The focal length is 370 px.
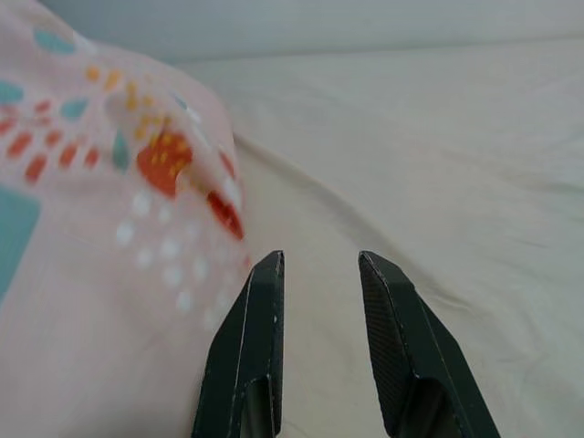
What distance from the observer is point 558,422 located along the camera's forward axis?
198 mm

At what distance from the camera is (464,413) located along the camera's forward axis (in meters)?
0.063

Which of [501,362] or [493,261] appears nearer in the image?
[501,362]

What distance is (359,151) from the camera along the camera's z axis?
447 mm

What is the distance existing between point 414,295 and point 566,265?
26.9 cm

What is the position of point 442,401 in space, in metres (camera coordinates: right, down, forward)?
(0.027, 0.034, 0.067)

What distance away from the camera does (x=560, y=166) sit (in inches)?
15.70

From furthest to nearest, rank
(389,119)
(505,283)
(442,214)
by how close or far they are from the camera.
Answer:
(389,119) > (442,214) > (505,283)

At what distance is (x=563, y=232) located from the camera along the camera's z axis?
31.3 cm

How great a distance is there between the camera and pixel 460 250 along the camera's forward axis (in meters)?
0.302

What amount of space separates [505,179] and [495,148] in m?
0.072

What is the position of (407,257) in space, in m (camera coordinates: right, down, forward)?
(0.092, 0.034, 0.298)

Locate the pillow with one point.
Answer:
[100,228]

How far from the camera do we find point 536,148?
43.3 cm

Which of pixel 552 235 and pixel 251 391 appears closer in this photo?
pixel 251 391

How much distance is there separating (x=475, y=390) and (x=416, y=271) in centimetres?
22.9

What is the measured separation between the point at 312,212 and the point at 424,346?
0.928 ft

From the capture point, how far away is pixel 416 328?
0.077 metres
